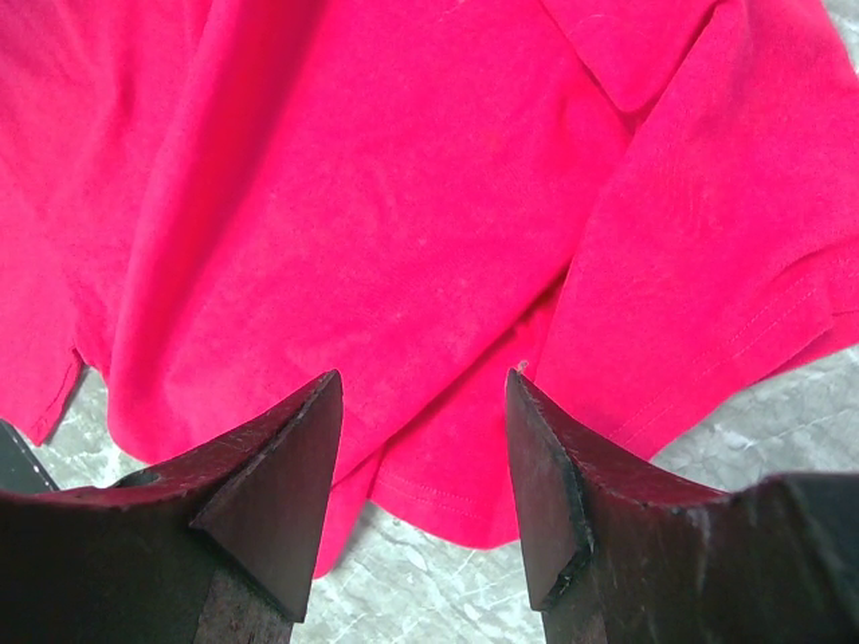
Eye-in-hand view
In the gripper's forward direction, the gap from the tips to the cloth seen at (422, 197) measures 12.5 centimetres.
